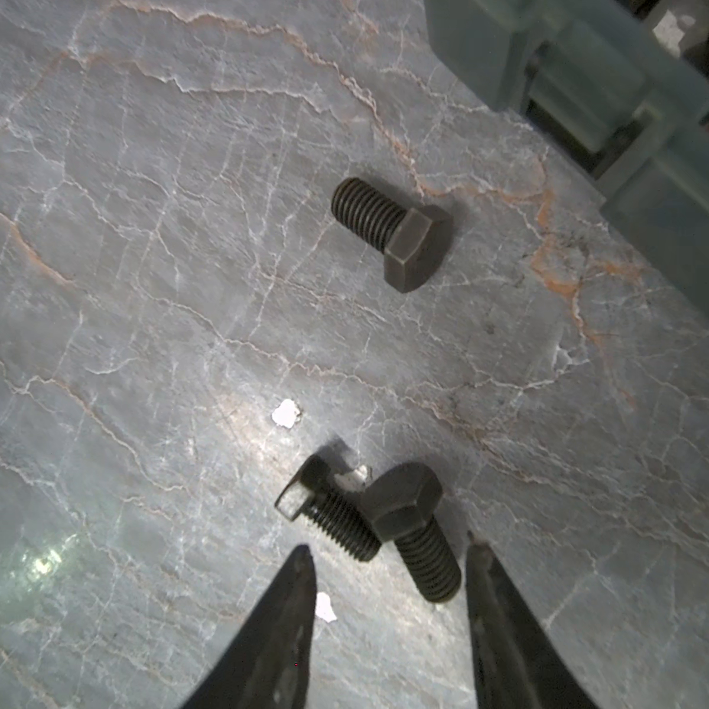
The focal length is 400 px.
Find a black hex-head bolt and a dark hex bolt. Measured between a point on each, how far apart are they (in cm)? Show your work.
Black hex-head bolt: at (423, 547), depth ≈ 11.0 cm
Dark hex bolt: at (309, 498), depth ≈ 11.3 cm
Difference in the image plane ≈ 3.4 cm
Depth difference = 11.3 - 11.0 = 0.3 cm
Straight-line distance = sqrt(difference in the image plane^2 + depth difference^2) = sqrt(3.4^2 + 0.3^2) = 3.4 cm
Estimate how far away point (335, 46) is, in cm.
12.8
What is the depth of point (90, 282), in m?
0.14
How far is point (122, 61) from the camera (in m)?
0.14
